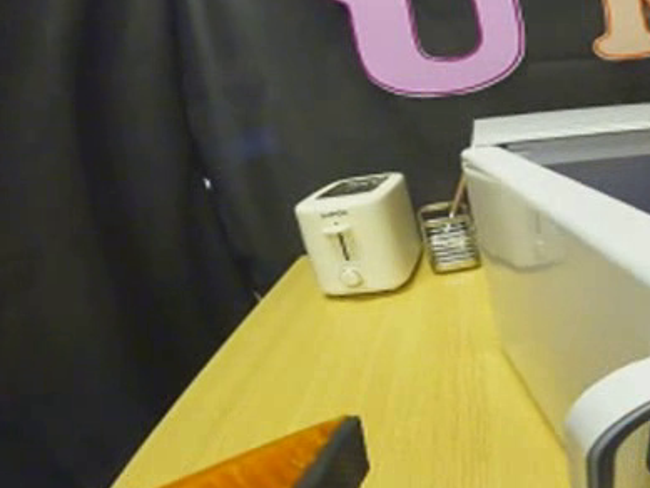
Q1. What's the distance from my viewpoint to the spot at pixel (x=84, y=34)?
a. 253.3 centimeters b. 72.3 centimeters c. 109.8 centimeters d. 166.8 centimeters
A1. b

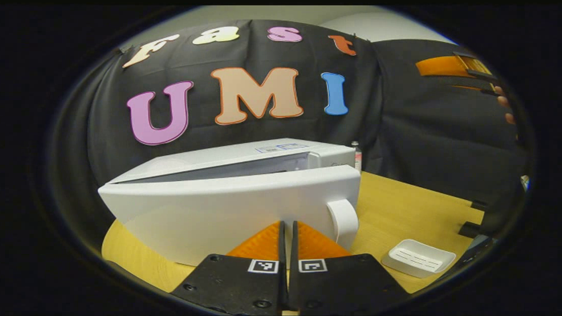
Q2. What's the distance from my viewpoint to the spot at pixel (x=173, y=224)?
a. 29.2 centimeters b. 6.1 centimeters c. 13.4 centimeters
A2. c

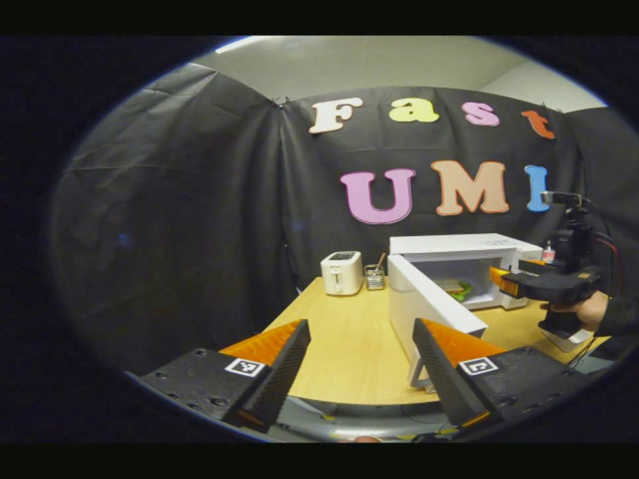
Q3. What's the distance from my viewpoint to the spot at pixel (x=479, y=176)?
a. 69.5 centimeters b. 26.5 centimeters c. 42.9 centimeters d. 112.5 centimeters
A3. a

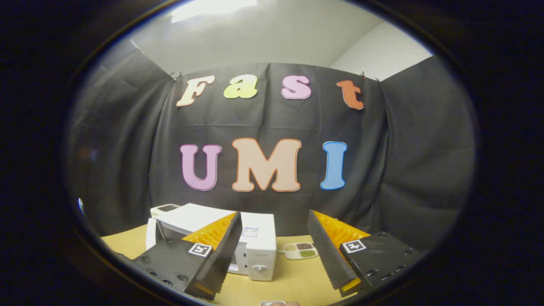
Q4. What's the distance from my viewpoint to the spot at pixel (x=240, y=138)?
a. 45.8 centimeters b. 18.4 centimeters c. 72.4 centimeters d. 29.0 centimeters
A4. c

